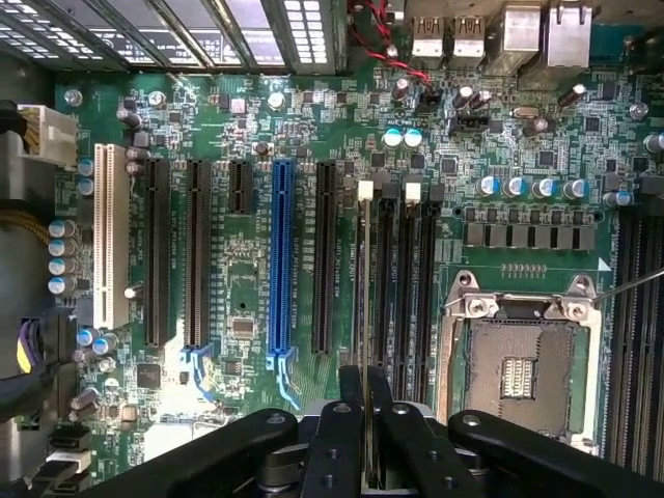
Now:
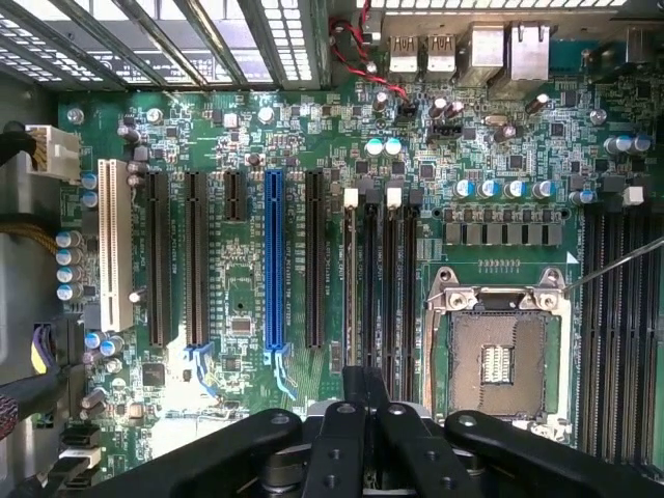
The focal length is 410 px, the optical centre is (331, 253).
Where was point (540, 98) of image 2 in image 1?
[576, 88]
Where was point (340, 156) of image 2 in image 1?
[355, 147]
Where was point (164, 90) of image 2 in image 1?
[168, 72]
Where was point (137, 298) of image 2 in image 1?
[133, 293]
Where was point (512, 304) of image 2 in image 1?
[536, 313]
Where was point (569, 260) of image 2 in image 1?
[600, 267]
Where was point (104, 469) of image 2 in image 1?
[93, 474]
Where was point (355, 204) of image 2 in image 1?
[369, 199]
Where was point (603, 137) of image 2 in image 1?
[643, 134]
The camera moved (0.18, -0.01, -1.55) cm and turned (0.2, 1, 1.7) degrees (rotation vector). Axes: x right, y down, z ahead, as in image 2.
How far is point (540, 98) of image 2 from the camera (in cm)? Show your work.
Match in image 1: (576, 88)
Lens distortion: small
With the camera's turn undone = (576, 88) rotated by (-0.2, -1, -1.7) degrees = (561, 84)
Shift in x = 561 - 540 = 21 px
Pixels from centre = 561 - 331 = 230 px
Depth = (focal length * move right - pixels from centre * move ahead) / shift = (410 * 0.18 - 230 * (-1.55)) / 21 = (73.8 - (-356.5)) / 21 = 430.3 / 21 = 20.5 cm
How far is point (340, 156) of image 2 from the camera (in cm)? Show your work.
Match in image 1: (355, 147)
Lens distortion: small
With the camera's turn undone = (355, 147) rotated by (-0.2, -1, -1.7) degrees = (345, 148)
Shift in y = 148 - 156 = -8 px, too small to triangulate
Depth ~ 21.1 cm
